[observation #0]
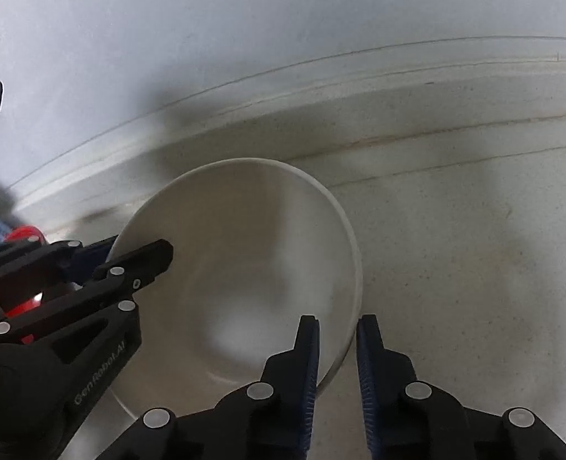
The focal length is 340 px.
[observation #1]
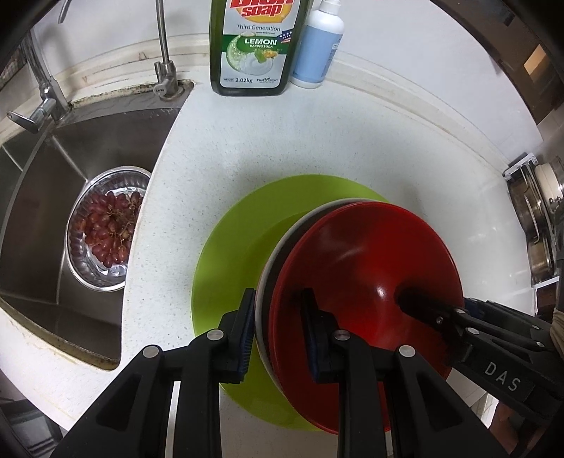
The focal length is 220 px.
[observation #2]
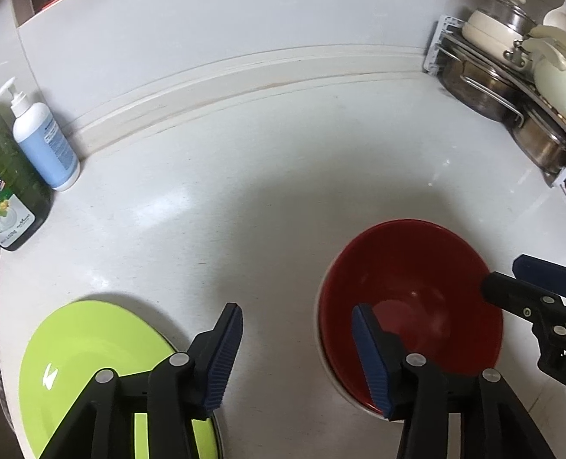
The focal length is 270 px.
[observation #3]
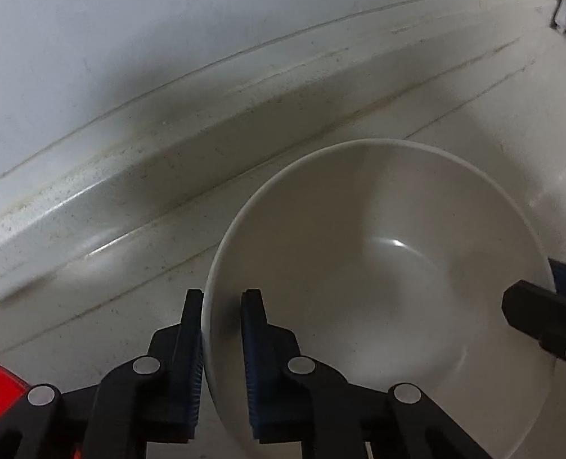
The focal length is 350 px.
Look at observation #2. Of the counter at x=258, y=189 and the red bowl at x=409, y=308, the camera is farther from the counter.
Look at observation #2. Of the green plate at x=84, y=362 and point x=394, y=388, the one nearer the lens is point x=394, y=388.
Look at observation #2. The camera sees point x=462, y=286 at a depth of 15.5 cm.
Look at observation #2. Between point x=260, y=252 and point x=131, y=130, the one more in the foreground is point x=260, y=252.
